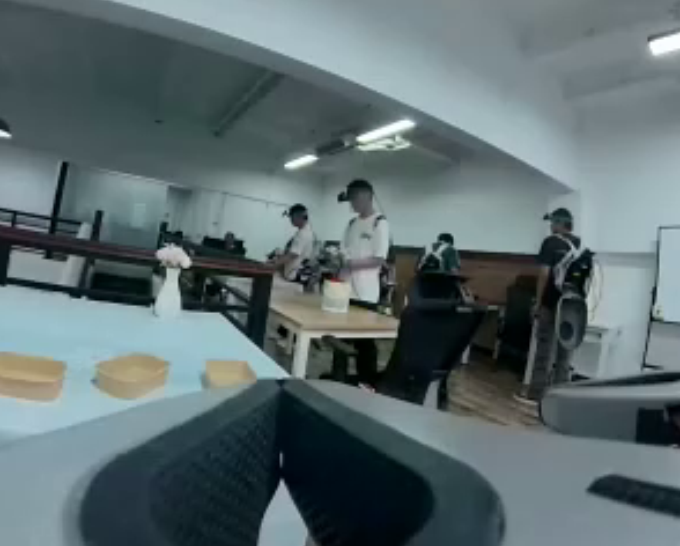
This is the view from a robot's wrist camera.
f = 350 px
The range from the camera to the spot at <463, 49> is 2.5m.
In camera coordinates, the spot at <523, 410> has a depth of 3.0m.
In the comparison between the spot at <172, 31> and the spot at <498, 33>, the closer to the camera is the spot at <172, 31>.
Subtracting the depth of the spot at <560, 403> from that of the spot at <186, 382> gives 0.6m.
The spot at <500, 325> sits 4.6m from the camera.
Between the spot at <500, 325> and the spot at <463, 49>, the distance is 3.4m.
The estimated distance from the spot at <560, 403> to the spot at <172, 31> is 2.0m.
